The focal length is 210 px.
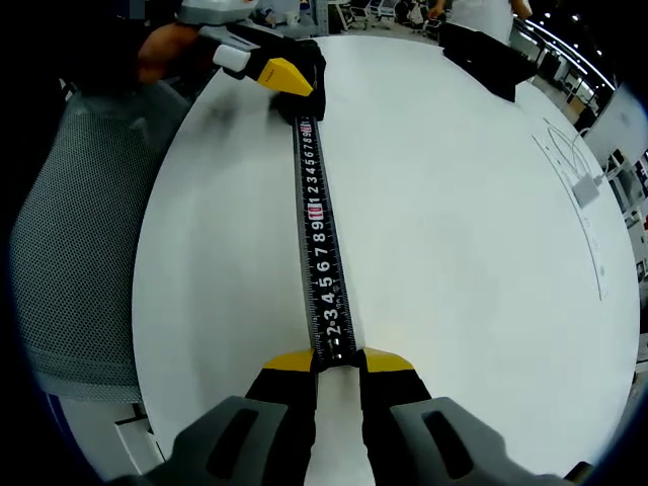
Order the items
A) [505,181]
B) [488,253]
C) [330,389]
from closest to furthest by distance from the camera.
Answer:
1. [330,389]
2. [488,253]
3. [505,181]

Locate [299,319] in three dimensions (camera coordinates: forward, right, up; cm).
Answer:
(13.4, -2.2, -4.6)

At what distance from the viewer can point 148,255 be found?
153mm

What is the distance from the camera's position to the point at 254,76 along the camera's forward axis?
0.440ft

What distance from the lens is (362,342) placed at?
5.01 inches

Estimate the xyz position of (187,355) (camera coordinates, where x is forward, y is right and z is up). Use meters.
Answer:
(0.123, -0.112, -0.083)

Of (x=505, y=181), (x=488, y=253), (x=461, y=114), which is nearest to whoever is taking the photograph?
(x=488, y=253)

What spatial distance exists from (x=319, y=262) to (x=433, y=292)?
0.082 m

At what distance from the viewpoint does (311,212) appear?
143 mm

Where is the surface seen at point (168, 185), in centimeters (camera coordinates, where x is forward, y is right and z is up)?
(18.2, -18.4, 7.1)

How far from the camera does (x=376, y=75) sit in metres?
0.245

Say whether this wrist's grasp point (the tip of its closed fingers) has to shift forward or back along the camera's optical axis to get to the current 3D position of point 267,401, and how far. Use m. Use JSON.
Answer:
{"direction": "back", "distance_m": 0.065}

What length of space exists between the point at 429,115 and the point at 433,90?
0.296ft

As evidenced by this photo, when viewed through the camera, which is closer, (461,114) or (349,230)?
(349,230)

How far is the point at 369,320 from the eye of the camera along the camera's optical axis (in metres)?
0.132

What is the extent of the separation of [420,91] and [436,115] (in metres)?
0.066

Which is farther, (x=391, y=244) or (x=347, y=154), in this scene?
(x=347, y=154)

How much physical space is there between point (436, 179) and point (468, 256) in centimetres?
7.4

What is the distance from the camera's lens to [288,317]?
134 millimetres

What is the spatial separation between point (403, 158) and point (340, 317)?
0.488ft

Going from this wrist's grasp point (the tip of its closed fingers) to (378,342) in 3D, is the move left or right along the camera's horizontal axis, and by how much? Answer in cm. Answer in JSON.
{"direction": "right", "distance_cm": 2.5}

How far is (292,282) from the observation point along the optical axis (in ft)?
0.466

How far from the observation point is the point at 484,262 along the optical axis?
14.2cm

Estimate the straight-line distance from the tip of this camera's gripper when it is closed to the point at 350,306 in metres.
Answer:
0.028

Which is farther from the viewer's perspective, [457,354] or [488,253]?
[488,253]

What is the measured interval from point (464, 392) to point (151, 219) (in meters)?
0.326

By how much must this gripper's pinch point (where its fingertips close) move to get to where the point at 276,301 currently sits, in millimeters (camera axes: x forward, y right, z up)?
(13, -41, 27)
